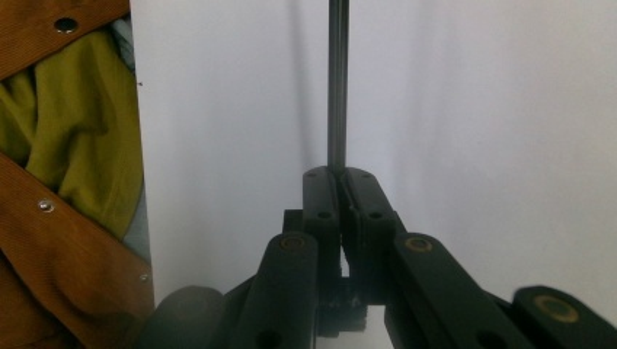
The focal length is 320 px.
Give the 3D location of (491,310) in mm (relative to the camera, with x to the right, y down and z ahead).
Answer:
(30, 22, 51)

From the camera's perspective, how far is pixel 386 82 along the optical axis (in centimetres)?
16.4

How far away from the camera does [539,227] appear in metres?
0.158

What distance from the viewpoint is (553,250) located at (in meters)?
0.158

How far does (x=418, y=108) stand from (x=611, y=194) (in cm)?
10.3

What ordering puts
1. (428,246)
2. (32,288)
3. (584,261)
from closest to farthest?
(428,246) → (584,261) → (32,288)

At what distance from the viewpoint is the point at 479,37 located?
15.9cm

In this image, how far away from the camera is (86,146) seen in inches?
9.15

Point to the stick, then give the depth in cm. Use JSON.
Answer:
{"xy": [336, 80], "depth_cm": 8.7}

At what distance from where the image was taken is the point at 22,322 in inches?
9.82

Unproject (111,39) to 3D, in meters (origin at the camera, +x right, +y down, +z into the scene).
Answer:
(-0.155, -0.107, 0.248)

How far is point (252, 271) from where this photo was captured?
0.569 feet

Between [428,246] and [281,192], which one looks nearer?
[428,246]

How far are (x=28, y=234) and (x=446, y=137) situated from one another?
0.941 ft

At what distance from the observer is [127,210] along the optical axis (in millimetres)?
245

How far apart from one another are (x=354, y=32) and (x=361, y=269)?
13.2 centimetres

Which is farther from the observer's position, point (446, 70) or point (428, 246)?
point (446, 70)

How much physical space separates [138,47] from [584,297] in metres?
0.269
